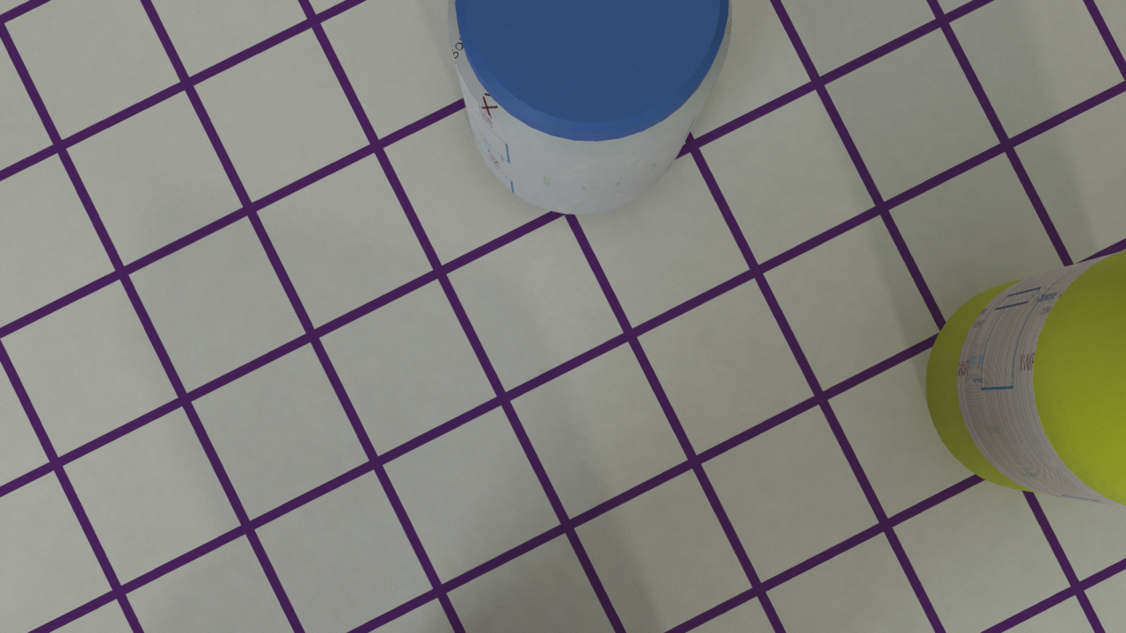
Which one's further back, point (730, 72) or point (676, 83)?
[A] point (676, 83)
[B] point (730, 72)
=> B
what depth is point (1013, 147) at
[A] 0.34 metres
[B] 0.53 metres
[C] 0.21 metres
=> B
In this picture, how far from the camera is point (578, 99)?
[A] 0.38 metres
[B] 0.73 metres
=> A
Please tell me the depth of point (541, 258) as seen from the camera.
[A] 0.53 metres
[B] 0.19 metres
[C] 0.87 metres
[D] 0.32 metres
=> A
